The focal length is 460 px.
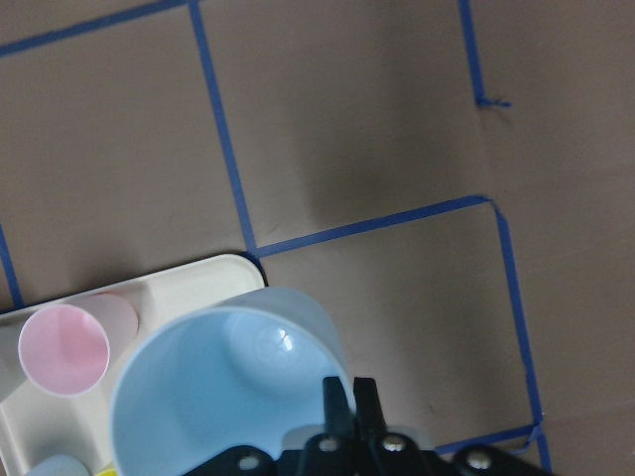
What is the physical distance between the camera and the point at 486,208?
44.0cm

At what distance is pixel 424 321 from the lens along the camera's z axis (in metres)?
0.45

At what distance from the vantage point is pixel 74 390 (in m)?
0.37

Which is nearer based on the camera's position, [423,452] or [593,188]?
[423,452]

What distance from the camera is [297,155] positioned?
17.31 inches

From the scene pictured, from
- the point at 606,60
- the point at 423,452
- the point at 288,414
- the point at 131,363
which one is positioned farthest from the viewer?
the point at 606,60

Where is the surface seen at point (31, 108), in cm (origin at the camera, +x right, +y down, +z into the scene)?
(-27.8, -12.3, 43.7)

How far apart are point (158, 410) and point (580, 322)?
42.3 centimetres

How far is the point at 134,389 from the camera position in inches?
6.35

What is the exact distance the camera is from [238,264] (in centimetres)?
43.5

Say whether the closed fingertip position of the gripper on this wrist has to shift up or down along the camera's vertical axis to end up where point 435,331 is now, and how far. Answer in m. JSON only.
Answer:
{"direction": "down", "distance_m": 0.035}

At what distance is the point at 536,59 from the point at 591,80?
57mm

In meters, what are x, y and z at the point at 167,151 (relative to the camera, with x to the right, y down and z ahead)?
(-0.149, -0.083, 0.441)

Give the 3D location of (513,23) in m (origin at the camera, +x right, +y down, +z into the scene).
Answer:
(0.178, -0.199, 0.425)

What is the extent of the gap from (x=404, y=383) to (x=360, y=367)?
1.88 inches

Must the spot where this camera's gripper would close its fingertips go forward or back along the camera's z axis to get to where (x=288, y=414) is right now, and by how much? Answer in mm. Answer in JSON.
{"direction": "forward", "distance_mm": 43}

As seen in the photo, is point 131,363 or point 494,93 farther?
point 494,93

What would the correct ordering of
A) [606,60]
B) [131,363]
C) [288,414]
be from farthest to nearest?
[606,60], [288,414], [131,363]

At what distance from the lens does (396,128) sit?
43.7cm

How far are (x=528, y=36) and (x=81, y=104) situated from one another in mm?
426

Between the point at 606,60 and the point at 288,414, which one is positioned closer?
the point at 288,414

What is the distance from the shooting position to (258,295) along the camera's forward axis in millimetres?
200

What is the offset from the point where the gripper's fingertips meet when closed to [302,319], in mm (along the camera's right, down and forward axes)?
(-19, -29, 3)

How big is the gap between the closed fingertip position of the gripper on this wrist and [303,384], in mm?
53

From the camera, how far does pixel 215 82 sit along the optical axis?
432 millimetres

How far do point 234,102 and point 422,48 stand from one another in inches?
7.22

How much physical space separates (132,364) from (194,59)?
1.139 feet
